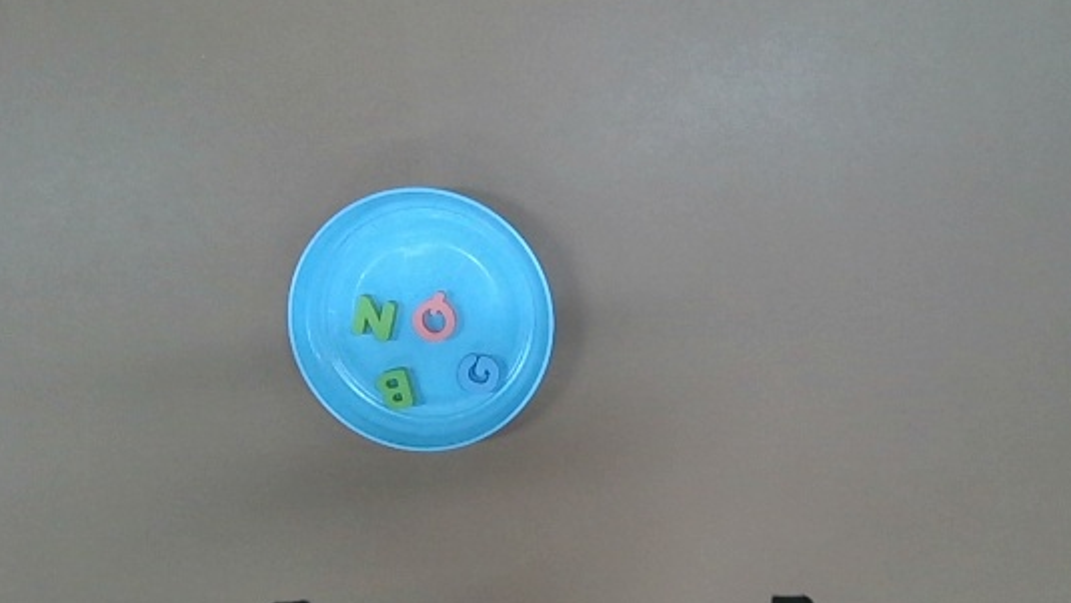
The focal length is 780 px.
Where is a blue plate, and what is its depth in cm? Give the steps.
Position in the image: (421, 301)
Endpoints: (289, 319), (553, 319)
Apparent span = 553 - 289 = 264 px
True span ≈ 19.7 cm
Depth = focal length · true span / apparent span = 780 · 19.7 / 264 = 58.2 cm
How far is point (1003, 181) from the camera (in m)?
0.571
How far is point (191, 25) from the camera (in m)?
0.565
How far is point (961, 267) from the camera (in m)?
0.582
